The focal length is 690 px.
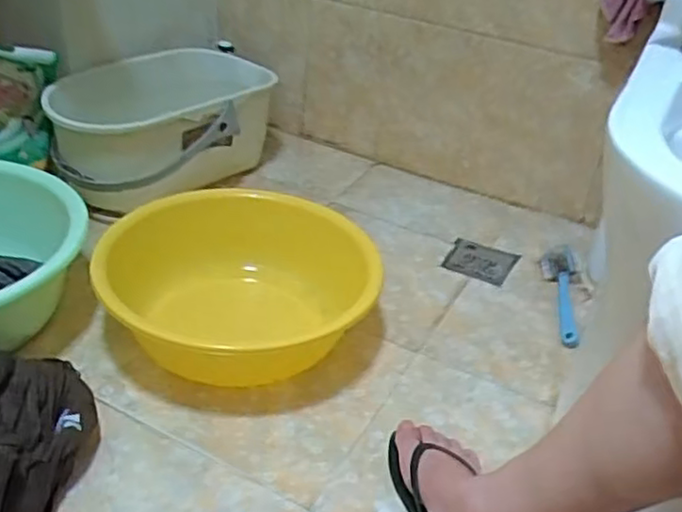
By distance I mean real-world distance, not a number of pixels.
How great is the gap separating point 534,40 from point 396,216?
1.145 feet

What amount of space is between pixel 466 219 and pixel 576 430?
700 mm

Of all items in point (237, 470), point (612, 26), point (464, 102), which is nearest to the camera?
point (237, 470)

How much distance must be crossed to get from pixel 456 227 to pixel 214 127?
428 mm

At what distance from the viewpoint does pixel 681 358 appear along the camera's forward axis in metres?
0.412

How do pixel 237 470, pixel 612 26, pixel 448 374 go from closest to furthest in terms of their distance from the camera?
pixel 237 470 → pixel 448 374 → pixel 612 26

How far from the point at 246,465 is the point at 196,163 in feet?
1.613

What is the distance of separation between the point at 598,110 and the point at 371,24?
1.292ft

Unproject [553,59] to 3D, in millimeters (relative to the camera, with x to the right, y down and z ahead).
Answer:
(334, -309, 1085)

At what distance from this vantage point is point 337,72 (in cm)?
118.6

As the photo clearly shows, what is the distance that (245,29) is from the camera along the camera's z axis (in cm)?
116.8

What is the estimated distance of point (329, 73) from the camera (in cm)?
119.1

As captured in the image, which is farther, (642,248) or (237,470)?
(642,248)

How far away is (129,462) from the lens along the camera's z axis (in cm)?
71.0

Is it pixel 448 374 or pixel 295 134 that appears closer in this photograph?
pixel 448 374

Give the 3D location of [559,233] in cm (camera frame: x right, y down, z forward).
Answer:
(37.1, -3.8, 117.5)

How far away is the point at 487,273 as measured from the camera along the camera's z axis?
3.541ft

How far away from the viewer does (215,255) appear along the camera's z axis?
0.924m

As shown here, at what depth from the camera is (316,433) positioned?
0.773 metres

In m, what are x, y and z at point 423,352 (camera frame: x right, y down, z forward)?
(0.109, 0.127, 0.910)

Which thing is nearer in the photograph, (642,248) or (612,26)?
(642,248)

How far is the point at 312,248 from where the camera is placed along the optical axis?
3.113 ft

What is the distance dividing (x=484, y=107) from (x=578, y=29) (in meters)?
0.190
